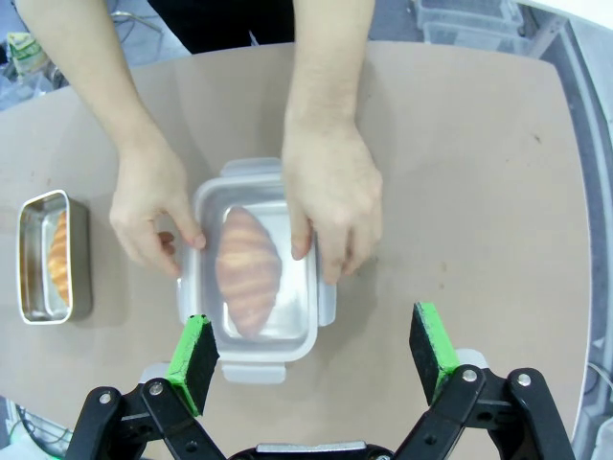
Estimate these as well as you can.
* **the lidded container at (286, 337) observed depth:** 379 millimetres
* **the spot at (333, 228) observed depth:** 271 millimetres
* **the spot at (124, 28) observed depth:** 1602 millimetres
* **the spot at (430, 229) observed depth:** 386 millimetres
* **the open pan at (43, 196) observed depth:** 399 millimetres
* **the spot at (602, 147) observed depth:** 1186 millimetres
